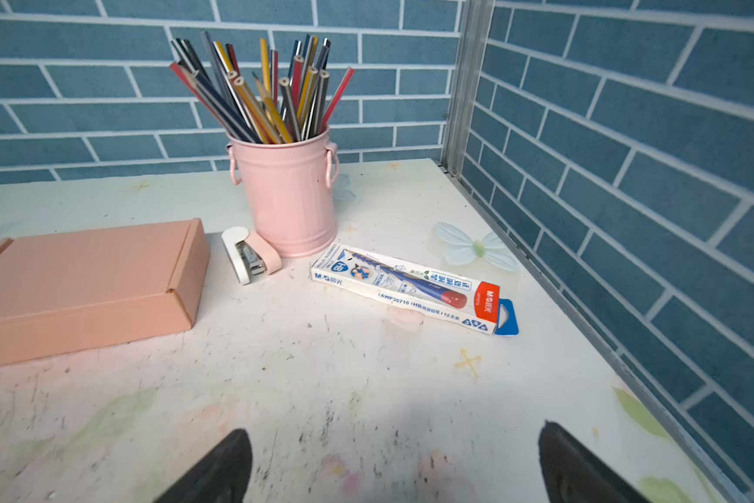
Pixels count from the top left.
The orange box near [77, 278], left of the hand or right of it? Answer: Left
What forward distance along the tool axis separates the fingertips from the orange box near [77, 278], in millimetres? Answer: ~150 millimeters
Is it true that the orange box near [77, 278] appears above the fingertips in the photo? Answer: Yes
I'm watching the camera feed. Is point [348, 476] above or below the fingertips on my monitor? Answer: Below
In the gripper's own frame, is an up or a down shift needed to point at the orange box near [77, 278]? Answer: Down
